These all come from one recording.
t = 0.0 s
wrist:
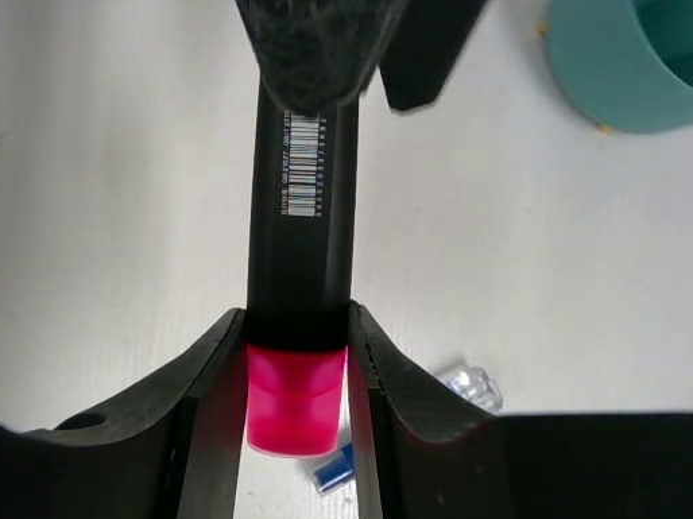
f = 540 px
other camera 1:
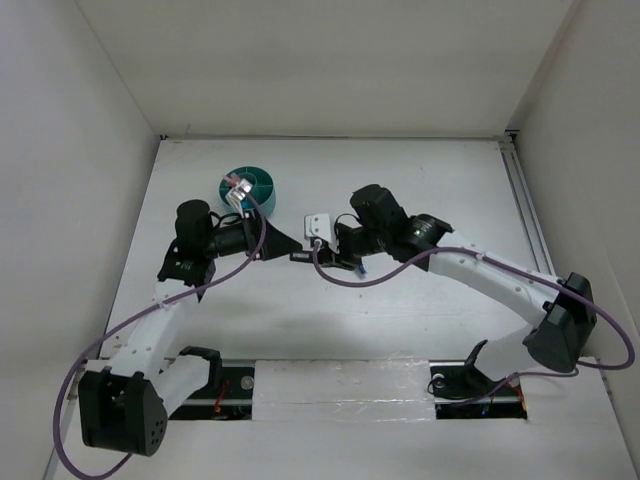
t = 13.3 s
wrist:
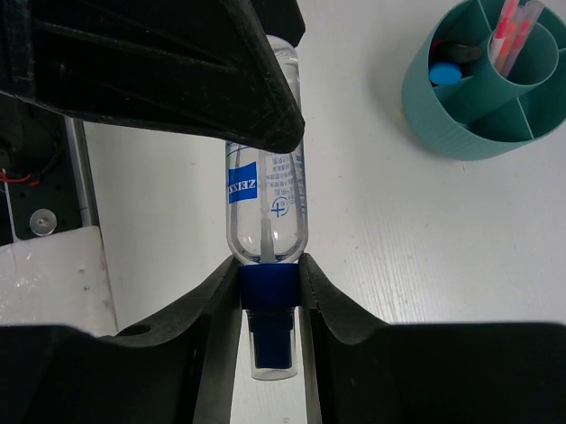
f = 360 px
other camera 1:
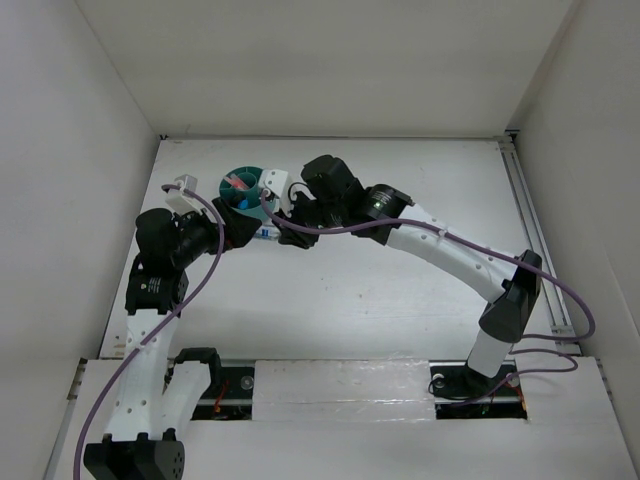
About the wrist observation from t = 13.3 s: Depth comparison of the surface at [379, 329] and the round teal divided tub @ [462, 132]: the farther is the round teal divided tub @ [462, 132].
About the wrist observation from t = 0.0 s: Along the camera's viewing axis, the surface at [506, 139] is 0.389 meters out.
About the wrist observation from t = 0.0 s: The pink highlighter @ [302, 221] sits 0.130 meters from the camera.
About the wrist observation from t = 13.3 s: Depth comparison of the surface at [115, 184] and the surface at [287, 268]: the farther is the surface at [115, 184].
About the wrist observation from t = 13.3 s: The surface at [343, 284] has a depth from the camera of 0.397 meters.
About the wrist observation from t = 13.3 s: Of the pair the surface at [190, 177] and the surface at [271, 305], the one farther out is the surface at [190, 177].
